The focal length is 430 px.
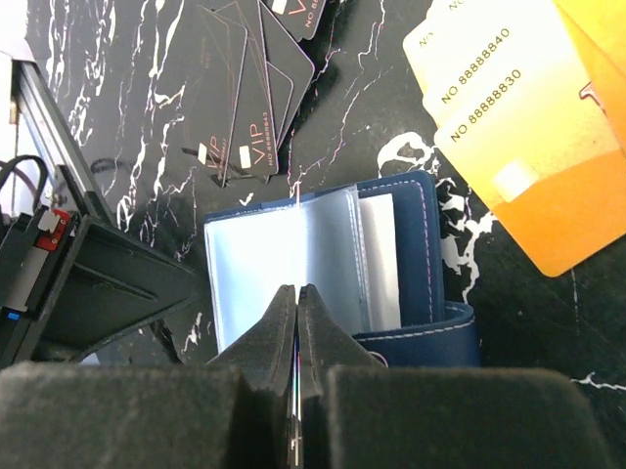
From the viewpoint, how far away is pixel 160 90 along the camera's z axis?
0.935 feet

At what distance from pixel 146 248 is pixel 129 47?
18.4 cm

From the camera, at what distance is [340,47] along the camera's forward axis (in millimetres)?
172

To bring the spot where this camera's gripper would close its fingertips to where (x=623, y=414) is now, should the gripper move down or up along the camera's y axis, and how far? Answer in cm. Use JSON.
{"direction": "down", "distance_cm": 2.8}

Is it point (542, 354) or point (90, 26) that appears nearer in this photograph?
point (542, 354)

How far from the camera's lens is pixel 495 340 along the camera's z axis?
136mm

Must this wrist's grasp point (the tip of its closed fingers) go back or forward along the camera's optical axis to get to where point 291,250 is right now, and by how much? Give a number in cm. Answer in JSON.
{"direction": "forward", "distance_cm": 1.9}

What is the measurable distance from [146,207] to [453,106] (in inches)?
9.92

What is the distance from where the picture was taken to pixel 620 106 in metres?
0.10

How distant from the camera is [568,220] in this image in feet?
0.35

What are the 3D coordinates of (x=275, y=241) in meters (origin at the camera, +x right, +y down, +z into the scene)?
(-0.016, 0.003, 0.175)

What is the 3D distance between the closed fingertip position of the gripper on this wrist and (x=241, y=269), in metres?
0.05

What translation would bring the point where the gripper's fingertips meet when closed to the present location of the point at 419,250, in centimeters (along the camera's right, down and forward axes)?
(4.1, -1.5, -0.5)

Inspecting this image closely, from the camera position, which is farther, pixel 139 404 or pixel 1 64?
pixel 1 64

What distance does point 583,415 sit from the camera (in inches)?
1.25

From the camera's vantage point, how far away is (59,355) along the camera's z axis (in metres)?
0.18

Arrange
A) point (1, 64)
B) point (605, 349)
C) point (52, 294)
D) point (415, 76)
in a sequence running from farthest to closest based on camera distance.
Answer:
point (1, 64) → point (52, 294) → point (415, 76) → point (605, 349)

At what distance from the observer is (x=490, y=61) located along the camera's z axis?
0.12 metres

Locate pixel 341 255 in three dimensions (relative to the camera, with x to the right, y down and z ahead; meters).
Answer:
(0.010, 0.007, 0.149)

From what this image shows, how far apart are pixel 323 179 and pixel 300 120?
1.19 inches

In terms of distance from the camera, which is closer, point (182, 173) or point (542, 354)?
point (542, 354)

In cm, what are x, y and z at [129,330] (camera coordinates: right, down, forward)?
(-9.2, 4.8, 21.0)

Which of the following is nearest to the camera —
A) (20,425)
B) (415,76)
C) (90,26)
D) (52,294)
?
(20,425)

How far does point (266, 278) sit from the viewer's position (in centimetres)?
18.2

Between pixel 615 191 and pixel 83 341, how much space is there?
8.32 inches

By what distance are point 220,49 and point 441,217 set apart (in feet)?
0.50

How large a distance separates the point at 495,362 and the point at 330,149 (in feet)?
0.34
